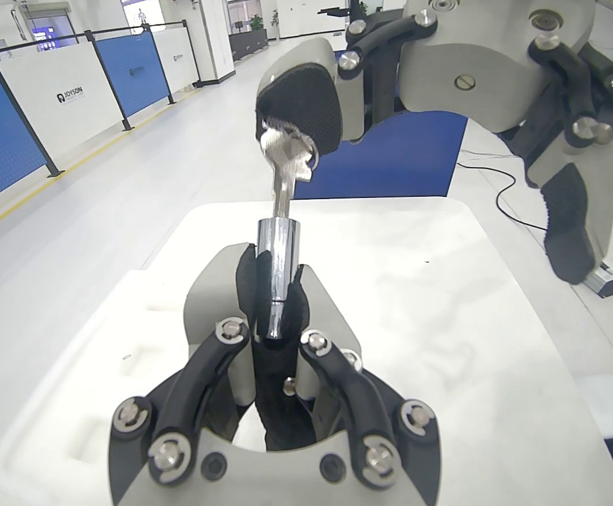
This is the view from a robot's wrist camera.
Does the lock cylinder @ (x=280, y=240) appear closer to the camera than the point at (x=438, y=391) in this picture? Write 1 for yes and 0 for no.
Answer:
1
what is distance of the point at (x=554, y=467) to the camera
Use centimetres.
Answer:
24cm
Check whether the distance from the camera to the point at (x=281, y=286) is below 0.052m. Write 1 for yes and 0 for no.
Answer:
0
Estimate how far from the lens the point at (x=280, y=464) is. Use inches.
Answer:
2in
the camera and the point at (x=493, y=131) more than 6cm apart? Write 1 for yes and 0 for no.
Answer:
1
